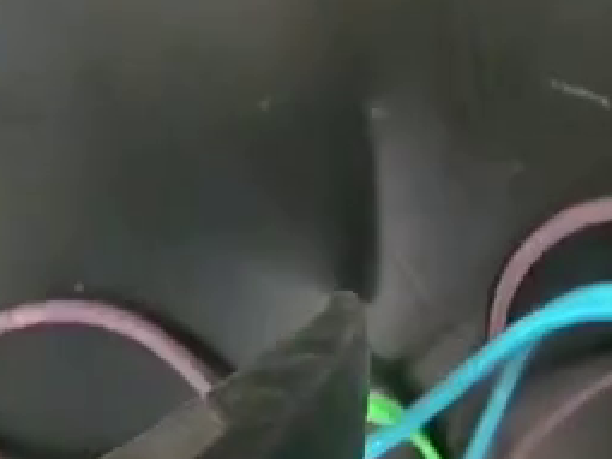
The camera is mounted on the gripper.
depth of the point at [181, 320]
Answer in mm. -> Around 128 mm
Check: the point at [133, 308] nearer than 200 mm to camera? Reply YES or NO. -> YES
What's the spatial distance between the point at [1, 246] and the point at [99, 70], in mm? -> Around 32 mm
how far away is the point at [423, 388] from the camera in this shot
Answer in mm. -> Around 129 mm
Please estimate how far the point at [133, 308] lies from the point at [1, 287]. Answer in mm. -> Around 20 mm
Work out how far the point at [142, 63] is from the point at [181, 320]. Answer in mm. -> Around 41 mm
